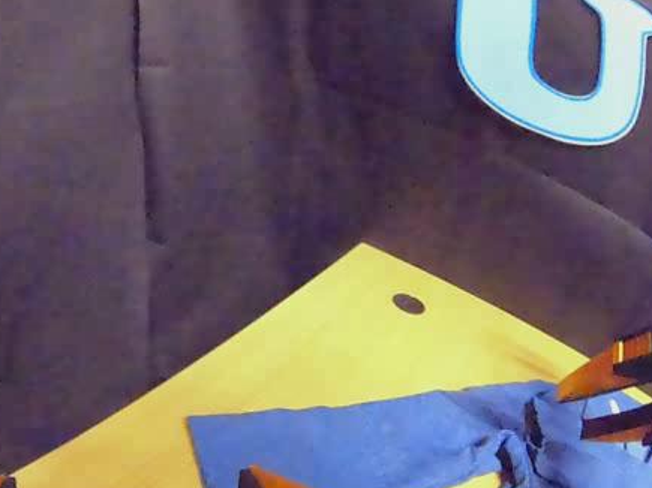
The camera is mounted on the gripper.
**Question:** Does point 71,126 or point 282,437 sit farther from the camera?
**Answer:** point 71,126

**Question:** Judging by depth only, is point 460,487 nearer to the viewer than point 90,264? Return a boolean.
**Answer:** True

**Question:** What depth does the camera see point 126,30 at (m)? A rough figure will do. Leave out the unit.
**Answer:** 0.59

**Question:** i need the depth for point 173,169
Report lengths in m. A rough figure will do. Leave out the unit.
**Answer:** 0.72

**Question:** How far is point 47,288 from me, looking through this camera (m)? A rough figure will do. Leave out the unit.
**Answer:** 0.60

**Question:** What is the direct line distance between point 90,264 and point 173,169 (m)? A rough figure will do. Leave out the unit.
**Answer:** 0.21

